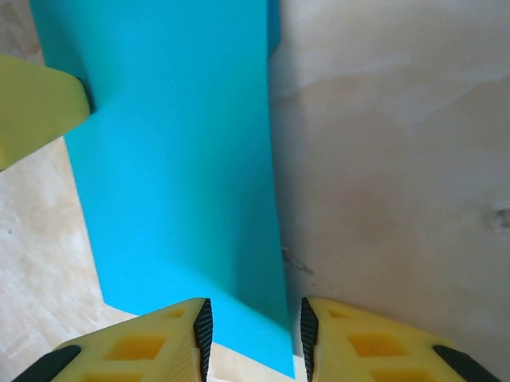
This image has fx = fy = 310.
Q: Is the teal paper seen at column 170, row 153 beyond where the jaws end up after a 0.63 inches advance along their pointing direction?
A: Yes
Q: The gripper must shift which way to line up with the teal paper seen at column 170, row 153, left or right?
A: Left
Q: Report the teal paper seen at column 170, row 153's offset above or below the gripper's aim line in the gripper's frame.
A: 1.6 inches up
